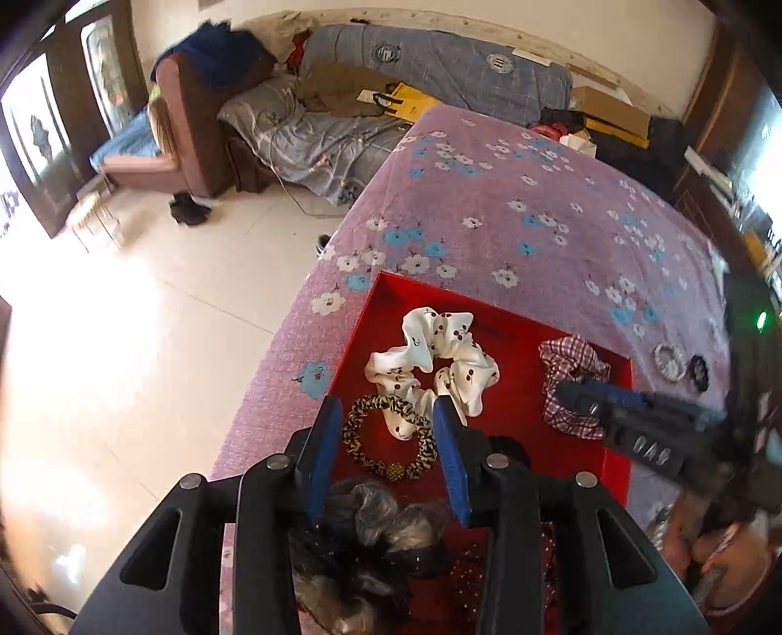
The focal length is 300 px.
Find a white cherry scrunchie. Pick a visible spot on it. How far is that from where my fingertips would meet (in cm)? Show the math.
Where the fingertips would meet: at (388, 404), depth ≈ 13.1 cm
White cherry scrunchie: at (433, 336), depth ≈ 19.8 cm
Ahead = object depth − fingertip depth = 19.8 − 13.1 = 6.7 cm
Right of the fingertips ≈ 2.9 cm
Down from the fingertips ≈ -2.8 cm
Straight-line distance = √(ahead² + right² + down²) = √(6.7² + 2.9² + (-2.8)²) = 7.8 cm
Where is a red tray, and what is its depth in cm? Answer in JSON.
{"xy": [509, 336], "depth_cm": 23.1}
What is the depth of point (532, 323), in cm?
21.2
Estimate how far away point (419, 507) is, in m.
0.136
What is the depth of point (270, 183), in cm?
147.7
